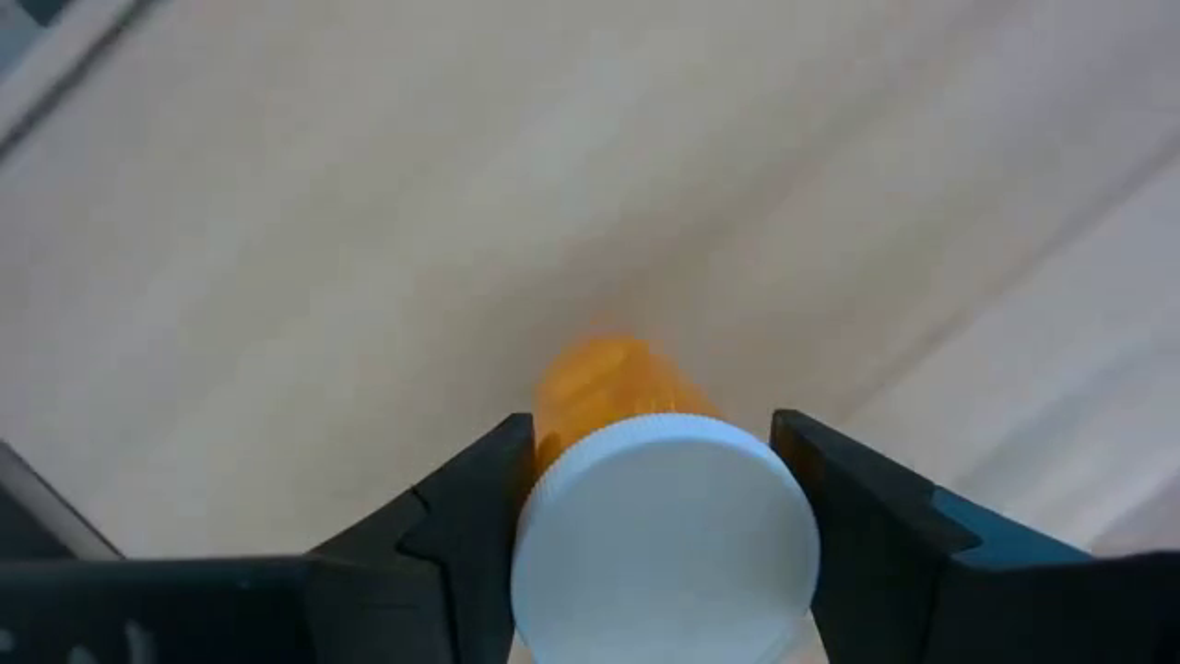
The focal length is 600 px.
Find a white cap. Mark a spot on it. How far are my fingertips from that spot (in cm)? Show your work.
Where the fingertips would meet: at (651, 442), depth ≈ 11.0 cm
White cap: at (666, 565), depth ≈ 8.1 cm
Forward = object depth - fingertip depth = 8.1 - 11.0 = -2.9 cm
Right of the fingertips ≈ -0.1 cm
Down from the fingertips ≈ 1.2 cm
Distance = √(forward² + right² + down²) = √((-2.9)² + (-0.1)² + 1.2²) = 3.1 cm
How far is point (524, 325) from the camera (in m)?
0.156
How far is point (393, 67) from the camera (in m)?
0.147
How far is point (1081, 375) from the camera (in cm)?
20.3
